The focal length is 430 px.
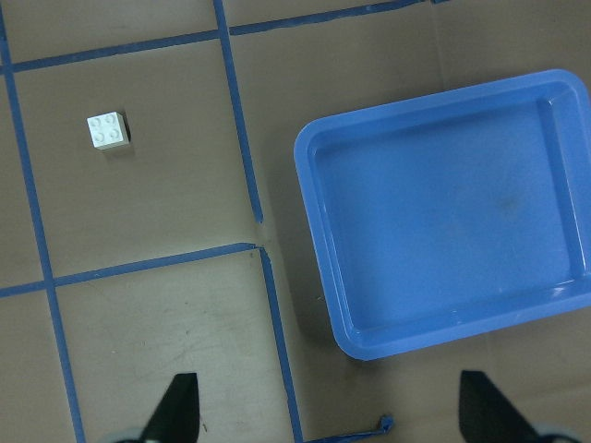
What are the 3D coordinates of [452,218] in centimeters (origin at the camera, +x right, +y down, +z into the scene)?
(17.8, -0.6, 49.4)

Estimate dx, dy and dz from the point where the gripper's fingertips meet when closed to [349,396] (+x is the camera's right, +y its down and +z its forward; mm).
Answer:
(47, 142, 333)

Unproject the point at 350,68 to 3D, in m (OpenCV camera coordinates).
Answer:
(0.060, -0.176, 0.488)

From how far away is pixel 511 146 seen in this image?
49.6 centimetres

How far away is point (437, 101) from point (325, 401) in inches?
14.04

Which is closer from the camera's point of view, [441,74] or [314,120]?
[314,120]

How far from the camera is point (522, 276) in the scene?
50.0 cm

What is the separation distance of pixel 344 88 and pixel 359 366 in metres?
0.32

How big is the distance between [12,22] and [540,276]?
66.4cm

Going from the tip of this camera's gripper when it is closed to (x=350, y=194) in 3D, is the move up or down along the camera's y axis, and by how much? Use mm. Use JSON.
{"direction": "up", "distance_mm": 91}

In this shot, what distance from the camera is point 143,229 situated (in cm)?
48.0

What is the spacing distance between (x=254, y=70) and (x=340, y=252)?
22.8 centimetres

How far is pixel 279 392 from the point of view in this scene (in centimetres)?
49.0

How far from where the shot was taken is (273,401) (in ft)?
1.61

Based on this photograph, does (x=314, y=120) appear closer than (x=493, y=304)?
Yes

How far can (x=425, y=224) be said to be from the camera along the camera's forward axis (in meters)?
0.49

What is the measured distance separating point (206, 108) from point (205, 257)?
6.64 inches

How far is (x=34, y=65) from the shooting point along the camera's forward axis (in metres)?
0.47

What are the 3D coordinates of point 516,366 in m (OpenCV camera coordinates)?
(0.257, 0.169, 0.502)

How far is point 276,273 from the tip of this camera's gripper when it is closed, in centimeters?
33.0

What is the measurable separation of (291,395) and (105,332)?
0.725 feet

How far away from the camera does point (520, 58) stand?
497 millimetres

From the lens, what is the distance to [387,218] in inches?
19.32

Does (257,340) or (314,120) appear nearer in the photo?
(314,120)

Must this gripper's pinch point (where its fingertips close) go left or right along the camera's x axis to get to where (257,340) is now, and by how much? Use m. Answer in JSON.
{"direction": "left", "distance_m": 0.059}
